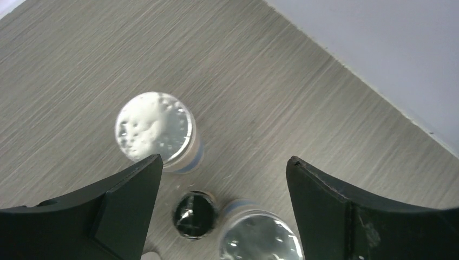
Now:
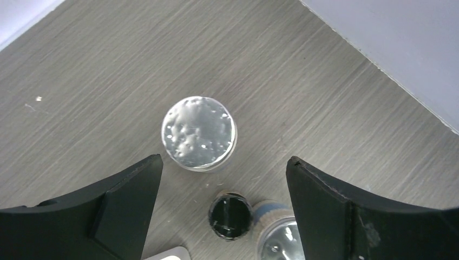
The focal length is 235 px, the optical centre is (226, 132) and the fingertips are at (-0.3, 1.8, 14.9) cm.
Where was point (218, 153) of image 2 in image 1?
[175, 148]
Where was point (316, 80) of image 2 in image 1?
[284, 78]
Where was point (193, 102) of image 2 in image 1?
[148, 98]
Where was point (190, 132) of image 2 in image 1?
[145, 129]
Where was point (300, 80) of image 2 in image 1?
[268, 78]
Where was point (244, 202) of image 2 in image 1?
[208, 200]
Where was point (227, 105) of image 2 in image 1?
[195, 105]
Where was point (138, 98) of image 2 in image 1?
[104, 102]
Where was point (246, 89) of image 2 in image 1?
[214, 88]
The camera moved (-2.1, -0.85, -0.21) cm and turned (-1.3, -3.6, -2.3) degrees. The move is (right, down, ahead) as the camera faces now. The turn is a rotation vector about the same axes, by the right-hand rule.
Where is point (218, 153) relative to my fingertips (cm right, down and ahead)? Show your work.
In image 1: (175, 148)
Lens distortion: small
Without the rotation = (175, 148) rotated by (1.3, 3.6, 2.3) degrees = (190, 141)
Parallax in x = 190 - 218 = -28 px
Pixels from centre = 190 - 226 = -36 px
Depth = (focal length · move right - pixels from centre · move ahead) / parallax = (235 · (-2.1) - (-36) · (-0.21)) / (-28) = (-493.5 - 7.56) / (-28) = -501.06 / (-28) = 17.9 cm
Right of the camera = (x - centre x) · depth / focal length = (218 - 226) · 17.9 / 235 = -0.6 cm
Down from the camera = (y - centre y) · depth / focal length = (153 - 132) · 17.9 / 235 = 1.6 cm
Offset = (right, down, depth) - fingertips = (-0.6, 1.6, 17.9) - (-0.3, 1.8, 14.9) = (-0.3, -0.2, 3.0) cm
Between the fingers? no
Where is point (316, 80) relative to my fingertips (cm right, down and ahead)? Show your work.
In image 1: (284, 78)
Lens distortion: small, but the shift is too small to rely on once the turn is undone
Estimated depth ≈ 33.9 cm
Right of the camera = (x - centre x) · depth / focal length = (316 - 226) · 33.9 / 235 = 13.0 cm
Down from the camera = (y - centre y) · depth / focal length = (80 - 132) · 33.9 / 235 = -7.5 cm
Offset = (right, down, depth) - fingertips = (13.0, -7.5, 33.9) - (-0.3, 1.8, 14.9) = (13.3, -9.3, 19.0) cm
Between the fingers? no
